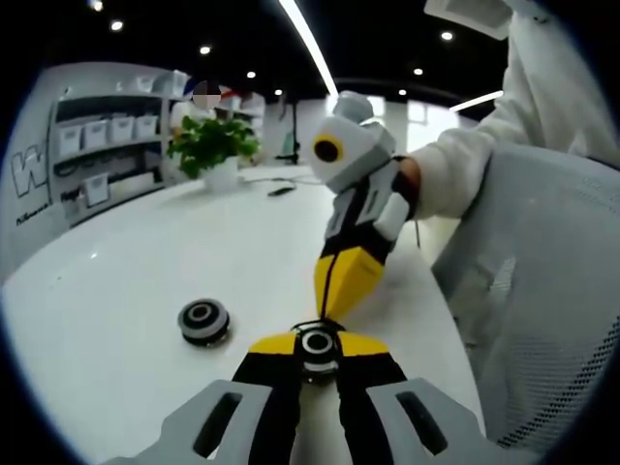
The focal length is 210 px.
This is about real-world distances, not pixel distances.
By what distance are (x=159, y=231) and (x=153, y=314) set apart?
0.277 meters

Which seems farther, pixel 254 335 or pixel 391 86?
pixel 391 86

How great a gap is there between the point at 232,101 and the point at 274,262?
369.7cm

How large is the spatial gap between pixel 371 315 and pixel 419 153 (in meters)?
0.189

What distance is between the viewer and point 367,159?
0.537ft

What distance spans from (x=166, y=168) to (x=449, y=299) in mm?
2486

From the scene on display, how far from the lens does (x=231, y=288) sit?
0.198 m

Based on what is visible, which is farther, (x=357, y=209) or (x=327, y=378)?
(x=357, y=209)

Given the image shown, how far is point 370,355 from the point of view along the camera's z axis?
79 millimetres

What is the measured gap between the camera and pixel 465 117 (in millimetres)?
3738

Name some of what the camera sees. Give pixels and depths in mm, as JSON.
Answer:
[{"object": "wheel", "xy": [319, 343], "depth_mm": 117}]

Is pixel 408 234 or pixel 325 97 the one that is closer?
pixel 408 234

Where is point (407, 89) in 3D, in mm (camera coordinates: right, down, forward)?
(2199, -3525, 3597)

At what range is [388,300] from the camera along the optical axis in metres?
0.183

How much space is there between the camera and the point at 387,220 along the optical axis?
0.430 feet

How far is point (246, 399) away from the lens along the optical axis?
47 millimetres

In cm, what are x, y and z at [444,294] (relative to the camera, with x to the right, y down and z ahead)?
(16.2, 7.2, 21.4)

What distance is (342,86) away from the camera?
423.8 cm
